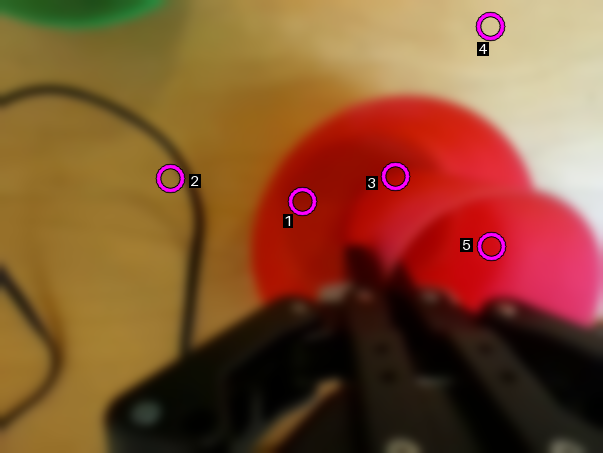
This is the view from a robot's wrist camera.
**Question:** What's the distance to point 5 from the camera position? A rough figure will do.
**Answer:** Looks like 210 millimetres.

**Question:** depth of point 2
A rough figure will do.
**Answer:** I'd say 222 millimetres.

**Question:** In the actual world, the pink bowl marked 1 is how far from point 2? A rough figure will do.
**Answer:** Around 66 millimetres, point to point.

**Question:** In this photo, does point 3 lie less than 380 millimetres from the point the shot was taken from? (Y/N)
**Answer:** Y

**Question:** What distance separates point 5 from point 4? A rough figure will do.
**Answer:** Close to 104 millimetres.

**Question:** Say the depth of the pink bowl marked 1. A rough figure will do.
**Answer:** Approximately 229 millimetres.

